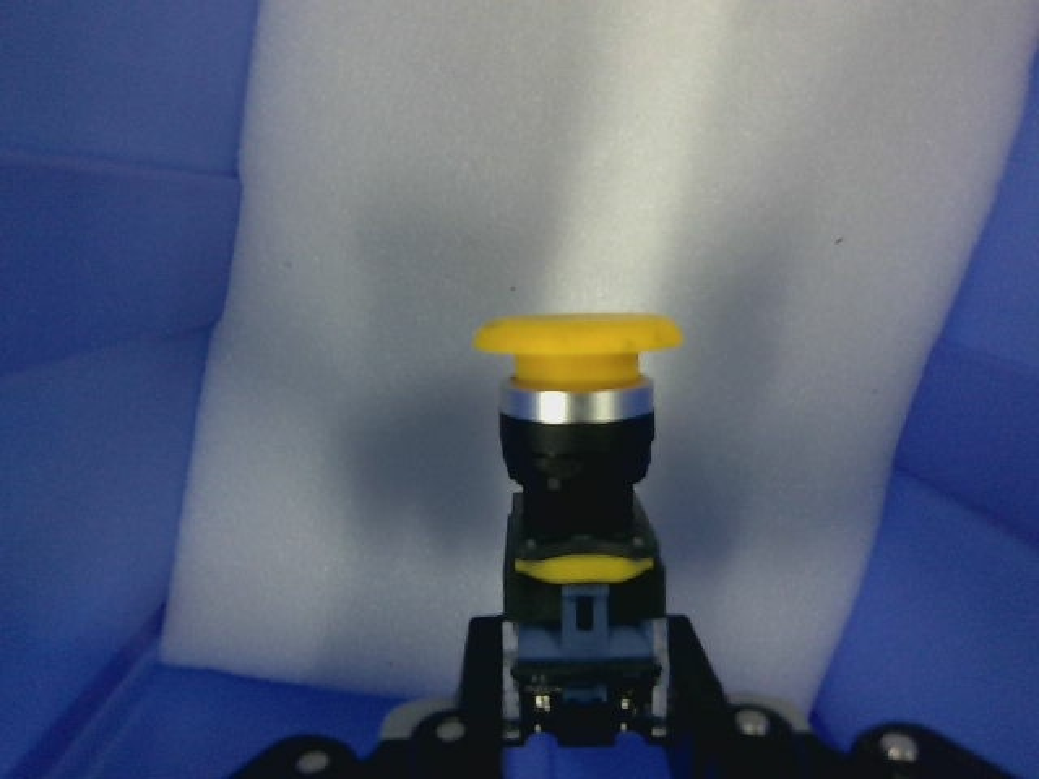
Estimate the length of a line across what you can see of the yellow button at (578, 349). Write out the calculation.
Physical size ~ 1.3 cm
Endpoints: (577, 316), (580, 390)
Size in pixels = sqrt((580 - 577)**2 + (390 - 316)**2) = 74 px
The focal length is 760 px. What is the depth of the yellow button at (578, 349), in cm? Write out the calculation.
Depth = focal length * physical size / size in pixels = 760 * 1.3 / 74 = 13.4 cm
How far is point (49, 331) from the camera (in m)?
0.111
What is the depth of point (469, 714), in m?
0.117
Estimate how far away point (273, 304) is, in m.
0.176
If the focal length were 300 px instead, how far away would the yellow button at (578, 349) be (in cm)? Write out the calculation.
Depth = focal length * physical size / size in pixels = 300 * 1.3 / 74 = 5.3 cm
